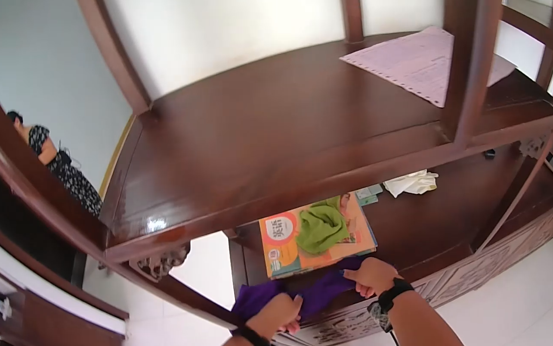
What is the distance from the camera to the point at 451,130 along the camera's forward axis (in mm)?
193

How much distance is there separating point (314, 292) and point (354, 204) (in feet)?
0.801

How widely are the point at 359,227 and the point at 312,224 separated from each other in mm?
111

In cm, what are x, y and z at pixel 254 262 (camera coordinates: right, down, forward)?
(-6.1, 22.2, 64.2)

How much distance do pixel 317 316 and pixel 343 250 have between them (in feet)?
0.538

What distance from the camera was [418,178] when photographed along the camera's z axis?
0.628m

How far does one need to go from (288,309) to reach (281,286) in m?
0.097

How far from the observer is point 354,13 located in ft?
1.146

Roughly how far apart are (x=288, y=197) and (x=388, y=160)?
8.8 cm

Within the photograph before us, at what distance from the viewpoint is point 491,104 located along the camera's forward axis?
0.732 feet

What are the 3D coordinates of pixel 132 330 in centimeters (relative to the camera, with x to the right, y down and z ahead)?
(-112.5, 111.2, 150.1)

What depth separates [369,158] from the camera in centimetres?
21.7

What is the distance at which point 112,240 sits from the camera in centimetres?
22.3

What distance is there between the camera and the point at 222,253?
27.11 inches

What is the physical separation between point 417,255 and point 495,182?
0.369 metres

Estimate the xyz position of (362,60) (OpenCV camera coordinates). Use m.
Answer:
(0.113, -0.158, 0.330)

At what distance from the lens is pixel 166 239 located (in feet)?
0.739

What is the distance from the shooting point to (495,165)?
25.10 inches
